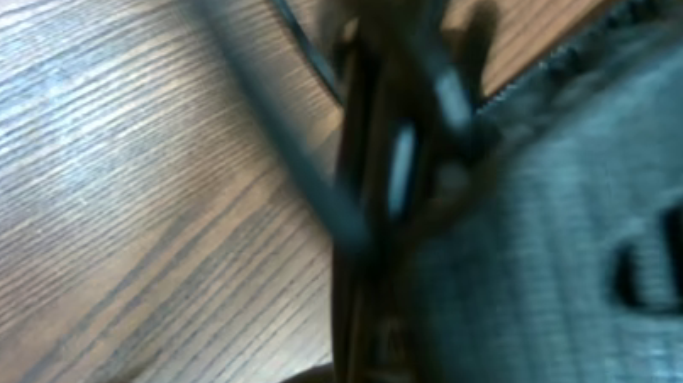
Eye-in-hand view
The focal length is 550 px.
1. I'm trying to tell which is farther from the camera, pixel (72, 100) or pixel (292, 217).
Pixel (292, 217).
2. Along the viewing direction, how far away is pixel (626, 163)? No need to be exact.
~4 cm.
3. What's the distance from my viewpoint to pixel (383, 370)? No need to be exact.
~6 cm.
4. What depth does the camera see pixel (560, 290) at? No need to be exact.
~4 cm.
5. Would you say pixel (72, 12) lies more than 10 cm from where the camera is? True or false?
True.
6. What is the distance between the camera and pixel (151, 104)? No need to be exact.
~28 cm.
